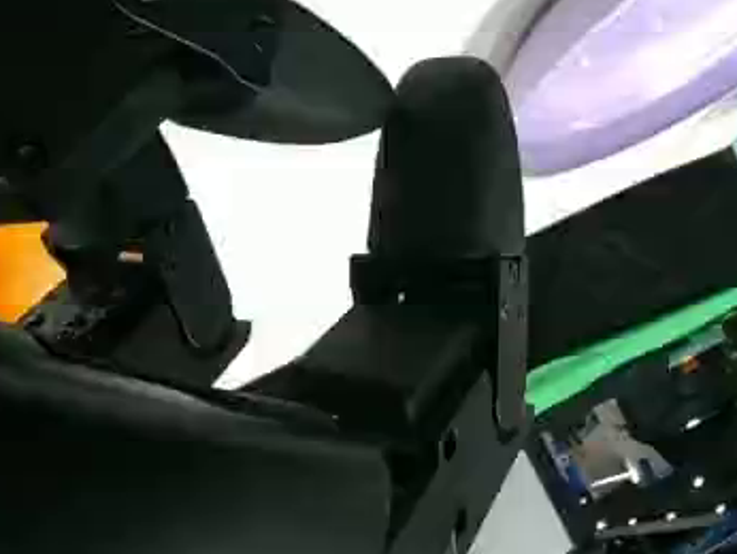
Input: Along the optical axis, what's the offset from the spot at (674, 103) to the spot at (542, 337)?
Options: 0.25 metres | 0.53 metres
Output: 0.53 metres
Input: what is distance of the spot at (623, 212) to the camera
Options: 0.45 metres | 2.06 metres | 0.97 metres | 0.21 metres
Output: 0.97 metres
Input: For the log: distance between the spot at (623, 212) and the spot at (697, 90)?
Options: 0.60 metres | 0.32 metres | 1.10 metres
Output: 0.60 metres
Input: How much distance separates the camera from the spot at (640, 305)?
Options: 0.25 metres | 0.95 metres | 0.49 metres
Output: 0.95 metres
Input: Is the spot at (331, 273) further back in the scene than the spot at (608, 99)?
Options: Yes | No
Output: Yes
Input: how far the spot at (640, 305) from the spot at (542, 337)
Options: 0.06 metres | 0.13 metres
Output: 0.13 metres
Input: Between the spot at (331, 273) and the spot at (608, 99), what's the distance?
Options: 0.35 metres | 0.11 metres | 0.16 metres | 0.24 metres
Output: 0.16 metres
